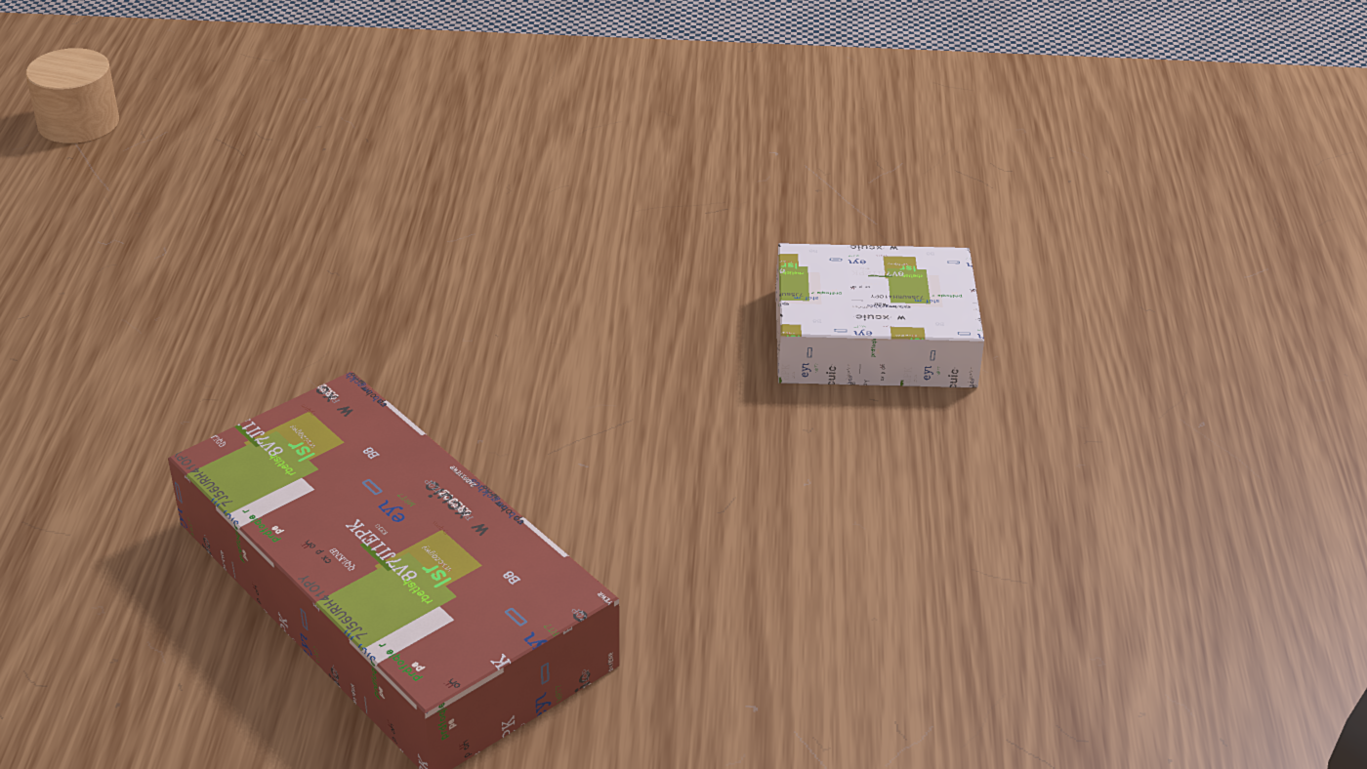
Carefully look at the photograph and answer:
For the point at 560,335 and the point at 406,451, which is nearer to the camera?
the point at 406,451

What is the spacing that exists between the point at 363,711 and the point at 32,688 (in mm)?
126

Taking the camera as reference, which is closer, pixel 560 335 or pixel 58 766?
pixel 58 766

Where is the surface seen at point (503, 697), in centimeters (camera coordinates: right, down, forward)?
(-6.5, 11.3, 71.7)

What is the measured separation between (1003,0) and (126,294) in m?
2.224

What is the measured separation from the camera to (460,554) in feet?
2.466

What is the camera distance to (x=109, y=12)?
114.25 inches

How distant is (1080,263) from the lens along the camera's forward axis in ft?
3.190

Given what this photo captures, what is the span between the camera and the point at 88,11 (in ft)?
9.525

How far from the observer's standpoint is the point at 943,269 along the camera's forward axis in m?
0.918

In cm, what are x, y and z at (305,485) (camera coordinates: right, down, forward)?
(-14.8, 4.0, 78.1)

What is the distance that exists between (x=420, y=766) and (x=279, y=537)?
107 mm

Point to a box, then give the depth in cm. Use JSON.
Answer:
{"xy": [396, 570], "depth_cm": 74.5}

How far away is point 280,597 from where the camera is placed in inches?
29.82

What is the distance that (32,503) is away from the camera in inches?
32.53

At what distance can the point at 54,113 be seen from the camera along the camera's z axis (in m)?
1.033

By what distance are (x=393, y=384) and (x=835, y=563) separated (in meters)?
0.222

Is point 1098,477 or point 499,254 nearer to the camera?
point 1098,477
